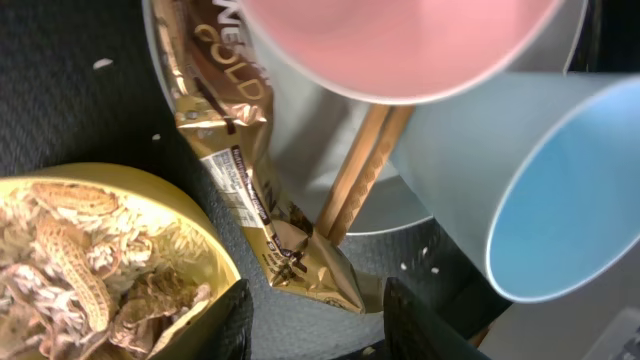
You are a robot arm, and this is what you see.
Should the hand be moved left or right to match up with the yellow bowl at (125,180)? Left
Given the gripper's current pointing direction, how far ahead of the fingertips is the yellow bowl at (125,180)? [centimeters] 4.1 cm
